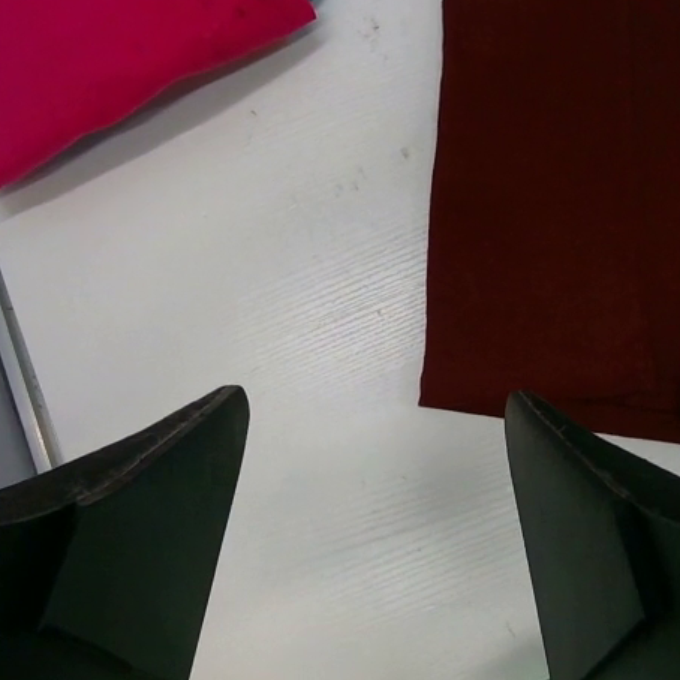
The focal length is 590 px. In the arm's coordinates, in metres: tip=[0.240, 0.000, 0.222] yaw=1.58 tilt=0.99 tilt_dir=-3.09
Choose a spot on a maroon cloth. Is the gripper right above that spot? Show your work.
Maroon cloth: pixel (653, 181)
Spot straight below the gripper: (411, 397)
Offset right in the picture: about 0.146 m
Offset up in the picture: about 0.130 m
Picture right, in the arm's axes = (cos(yaw), sin(yaw)) = (cos(1.58), sin(1.58)) = (-0.009, 1.000)
Picture up, in the arm's axes = (-sin(yaw), cos(yaw)) = (-1.000, -0.009)
Move = offset right * picture right + offset up * picture up = 0.146 * (-0.009, 1.000) + 0.130 * (-1.000, -0.009) = (-0.131, 0.145) m
New position = tip + move = (0.240, 0.000) + (-0.131, 0.145) = (0.109, 0.145) m
Distance to move = sqrt((-0.131)^2 + 0.145^2) = 0.195 m
Lined up (within 0.02 m)? 0.195 >= 0.02, so no
